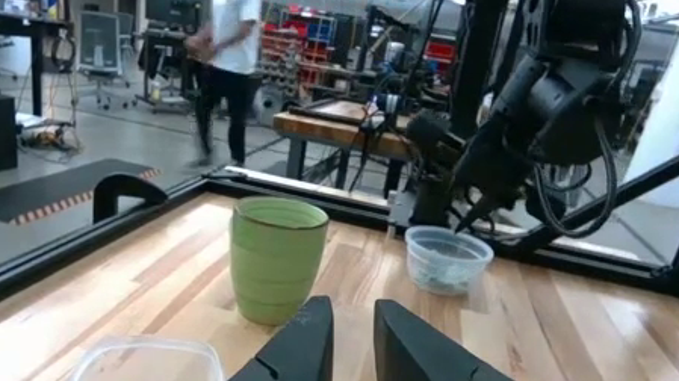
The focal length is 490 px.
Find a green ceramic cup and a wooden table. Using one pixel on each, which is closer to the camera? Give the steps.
Green ceramic cup: at (277, 259), depth ≈ 45.3 cm
Wooden table: at (552, 327), depth ≈ 57.4 cm
Depths: 45.3 < 57.4
Closer: green ceramic cup
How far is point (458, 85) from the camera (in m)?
0.662
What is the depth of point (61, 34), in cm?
400.9
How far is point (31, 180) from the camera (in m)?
3.468
